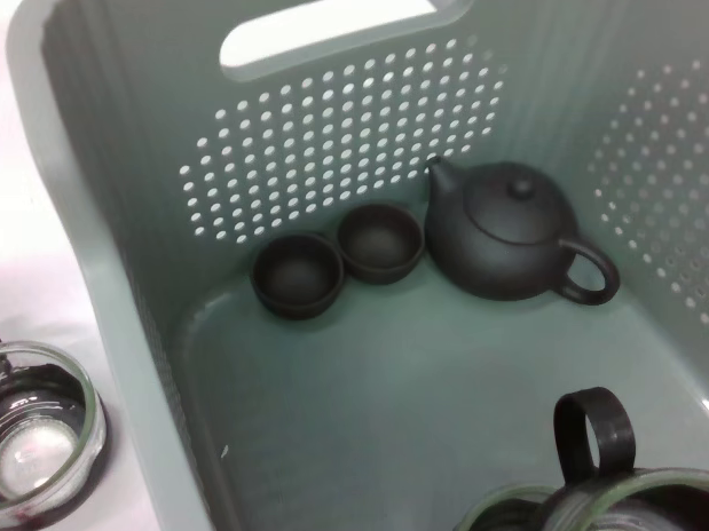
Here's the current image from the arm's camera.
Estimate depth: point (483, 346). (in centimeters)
~37 cm.
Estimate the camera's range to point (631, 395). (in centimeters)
~36 cm.
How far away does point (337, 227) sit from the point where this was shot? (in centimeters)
~38 cm.
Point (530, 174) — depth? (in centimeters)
~36 cm.
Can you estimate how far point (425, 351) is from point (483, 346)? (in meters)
~0.03 m.
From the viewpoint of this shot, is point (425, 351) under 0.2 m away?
No.
